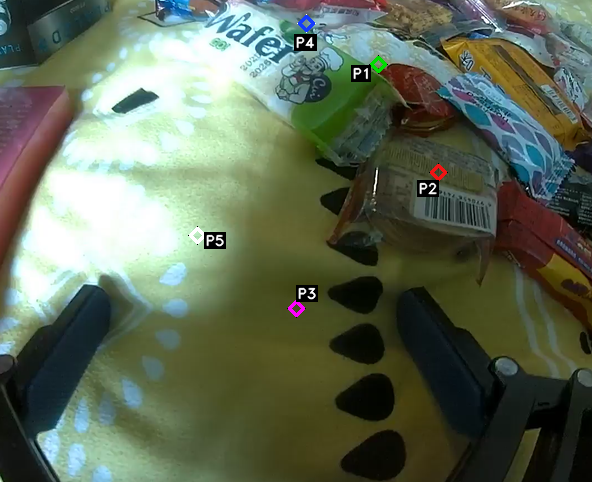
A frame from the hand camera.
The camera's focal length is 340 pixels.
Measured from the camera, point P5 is 10.5 centimetres away.
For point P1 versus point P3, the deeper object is point P1.
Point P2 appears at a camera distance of 11.0 centimetres.
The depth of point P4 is 15.3 centimetres.
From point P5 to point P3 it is 3.8 centimetres.
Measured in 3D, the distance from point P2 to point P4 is 10.8 centimetres.
